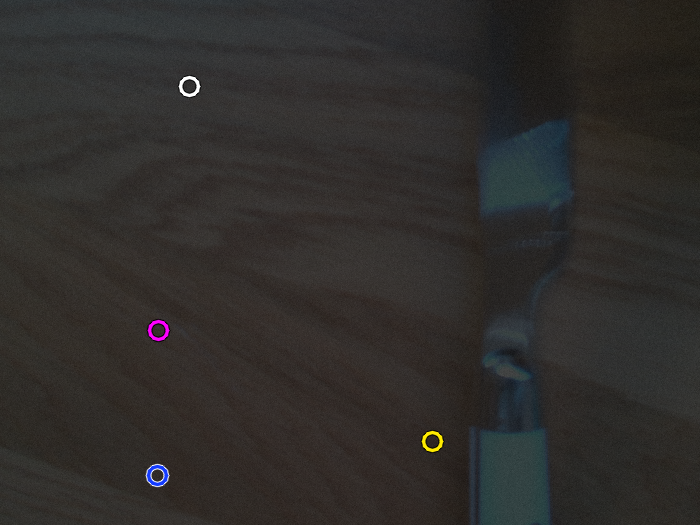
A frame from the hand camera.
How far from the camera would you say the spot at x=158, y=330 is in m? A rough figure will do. Roughly 0.14 m from the viewpoint.
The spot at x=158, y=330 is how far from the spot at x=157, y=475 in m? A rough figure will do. They're about 0.03 m apart.
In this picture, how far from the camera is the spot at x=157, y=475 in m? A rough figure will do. Estimated at 0.14 m.
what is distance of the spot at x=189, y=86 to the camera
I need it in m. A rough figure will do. It's 0.14 m away.
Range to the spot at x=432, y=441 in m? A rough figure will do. It's roughly 0.14 m from the lens.
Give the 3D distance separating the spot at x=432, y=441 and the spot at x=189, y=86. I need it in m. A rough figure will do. Approximately 0.08 m.
